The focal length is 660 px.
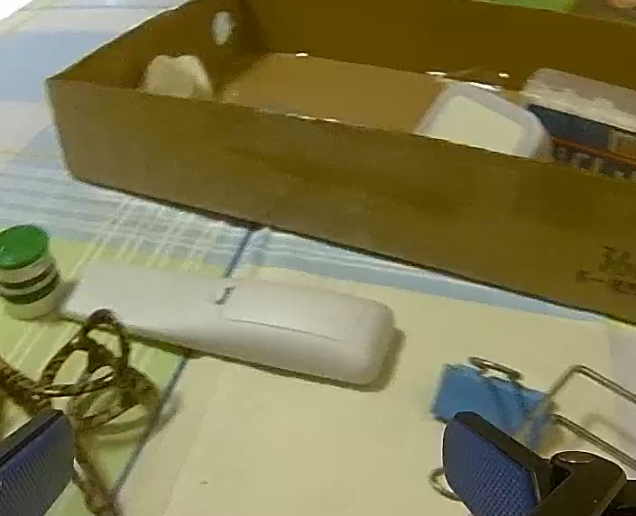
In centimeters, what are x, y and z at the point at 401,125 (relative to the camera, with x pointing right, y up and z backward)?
(5.2, 8.1, -41.0)

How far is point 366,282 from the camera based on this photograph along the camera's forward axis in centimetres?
29.8

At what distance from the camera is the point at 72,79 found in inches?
13.98

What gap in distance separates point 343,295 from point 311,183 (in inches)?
2.37

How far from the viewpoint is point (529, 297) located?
0.287 m

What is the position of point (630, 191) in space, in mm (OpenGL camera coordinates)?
(119, 25, -236)

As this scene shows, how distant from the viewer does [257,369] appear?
259 mm

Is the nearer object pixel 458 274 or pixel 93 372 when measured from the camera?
pixel 93 372

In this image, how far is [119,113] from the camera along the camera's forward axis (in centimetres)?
32.6

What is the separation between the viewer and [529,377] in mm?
250

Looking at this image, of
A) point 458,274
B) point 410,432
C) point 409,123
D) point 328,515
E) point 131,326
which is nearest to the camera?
point 328,515

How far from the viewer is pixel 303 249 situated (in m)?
0.318

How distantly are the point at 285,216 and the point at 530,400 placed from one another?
0.151m

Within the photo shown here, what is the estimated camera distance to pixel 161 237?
33.4 centimetres

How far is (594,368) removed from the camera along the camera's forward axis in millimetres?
253

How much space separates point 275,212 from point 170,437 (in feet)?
0.420

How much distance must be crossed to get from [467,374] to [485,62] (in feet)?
0.934

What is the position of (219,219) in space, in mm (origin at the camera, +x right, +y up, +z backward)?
(-50, 20, -345)

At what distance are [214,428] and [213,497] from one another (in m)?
0.030

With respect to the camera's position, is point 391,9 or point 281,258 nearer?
point 281,258

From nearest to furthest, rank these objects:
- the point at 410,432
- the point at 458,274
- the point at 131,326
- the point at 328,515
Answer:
1. the point at 328,515
2. the point at 410,432
3. the point at 131,326
4. the point at 458,274

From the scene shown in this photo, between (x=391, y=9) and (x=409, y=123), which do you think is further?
(x=391, y=9)

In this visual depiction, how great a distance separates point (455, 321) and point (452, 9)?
9.95 inches
